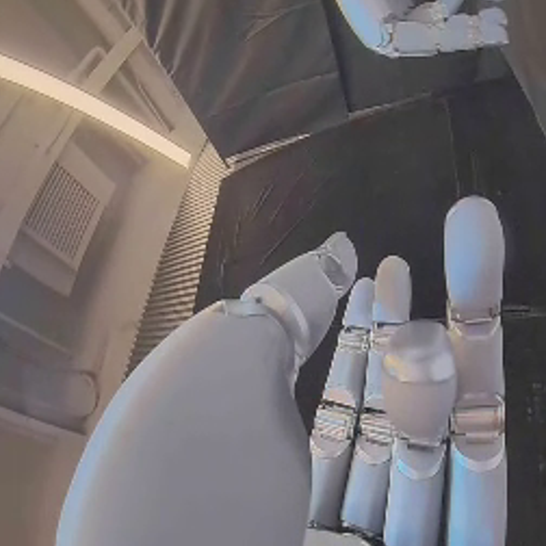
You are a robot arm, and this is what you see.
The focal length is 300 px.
**Of the two, pixel (241, 226) and pixel (319, 48), which is closest to the camera? Answer in JSON.**
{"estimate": "pixel (319, 48)"}

**Are the camera and pixel (417, 126) separated by more than 0.7 m? Answer in JSON.**
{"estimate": true}

**Camera distance of pixel (70, 267)? Report lengths in meters. Answer in JSON.**
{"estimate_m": 1.4}

**How far from the camera would you say pixel (68, 146) is? Report lengths in meters. Answer in JSON.**
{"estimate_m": 1.5}

